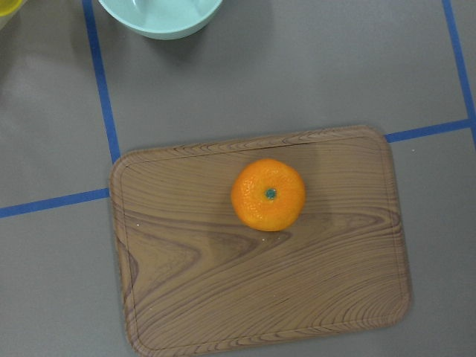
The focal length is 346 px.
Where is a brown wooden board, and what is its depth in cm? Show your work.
Location: (224, 298)
Edge pixels: (118, 259), (401, 224)
Size in the image = sqrt((401 - 118)**2 + (259 - 224)**2) = 285 px
Real size ~ 30.0 cm
Depth = focal length * real size / size in the image = 346 * 30.0 / 285 = 36.4 cm
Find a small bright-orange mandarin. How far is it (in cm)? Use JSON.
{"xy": [268, 193], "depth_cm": 31.1}
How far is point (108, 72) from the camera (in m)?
0.369
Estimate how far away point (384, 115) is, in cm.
38.7
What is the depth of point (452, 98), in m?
0.394
